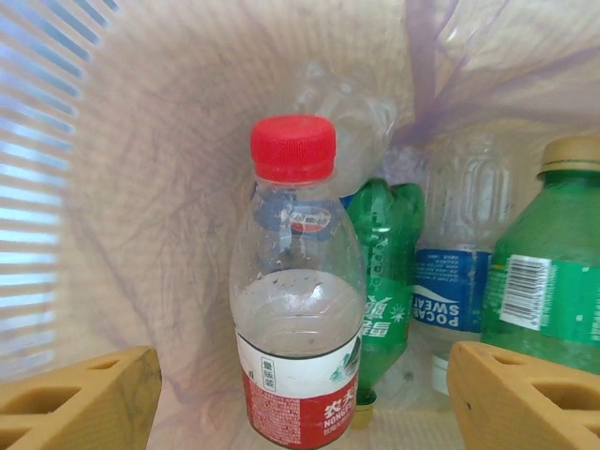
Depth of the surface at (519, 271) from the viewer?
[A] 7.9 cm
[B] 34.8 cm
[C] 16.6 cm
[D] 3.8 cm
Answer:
[C] 16.6 cm
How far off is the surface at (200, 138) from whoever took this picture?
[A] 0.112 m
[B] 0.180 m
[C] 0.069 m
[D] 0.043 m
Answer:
[B] 0.180 m
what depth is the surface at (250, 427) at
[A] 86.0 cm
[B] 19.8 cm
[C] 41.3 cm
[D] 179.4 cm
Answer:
[B] 19.8 cm
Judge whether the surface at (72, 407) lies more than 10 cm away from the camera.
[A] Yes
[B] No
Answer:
[B] No
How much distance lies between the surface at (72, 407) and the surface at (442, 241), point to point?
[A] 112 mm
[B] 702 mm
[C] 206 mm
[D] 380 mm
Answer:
[C] 206 mm
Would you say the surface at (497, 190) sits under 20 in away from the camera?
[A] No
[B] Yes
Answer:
[B] Yes
